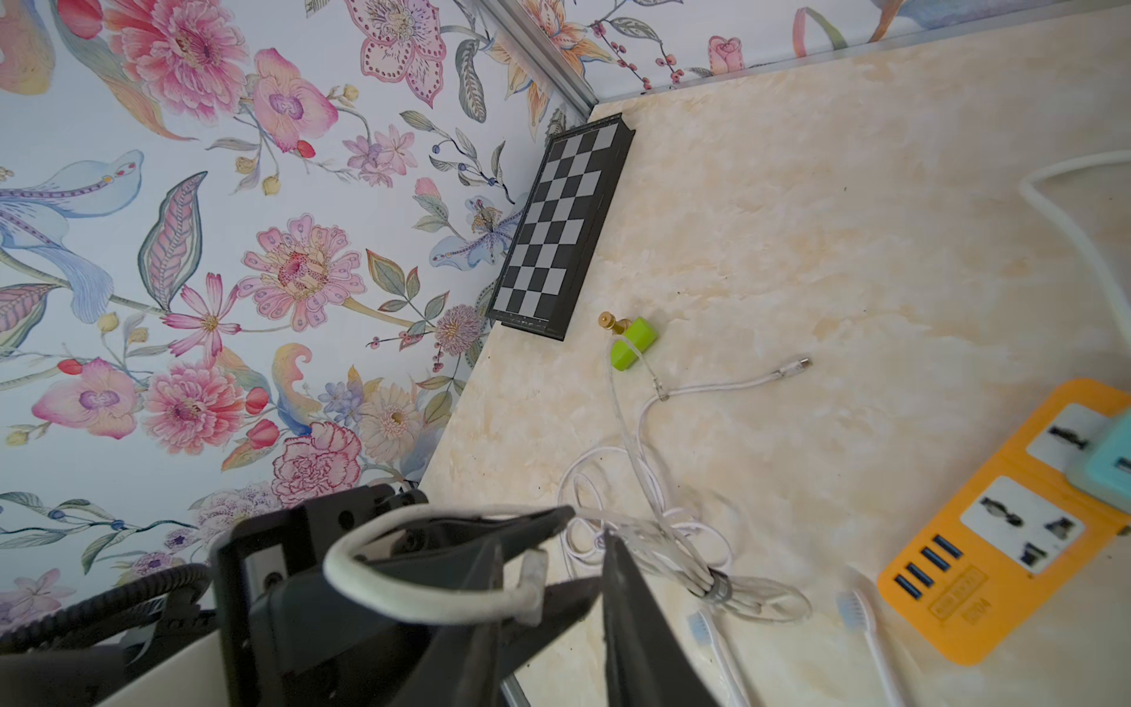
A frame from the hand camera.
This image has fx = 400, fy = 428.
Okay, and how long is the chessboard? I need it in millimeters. Approx. 316 millimetres.
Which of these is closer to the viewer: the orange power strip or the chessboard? The orange power strip.
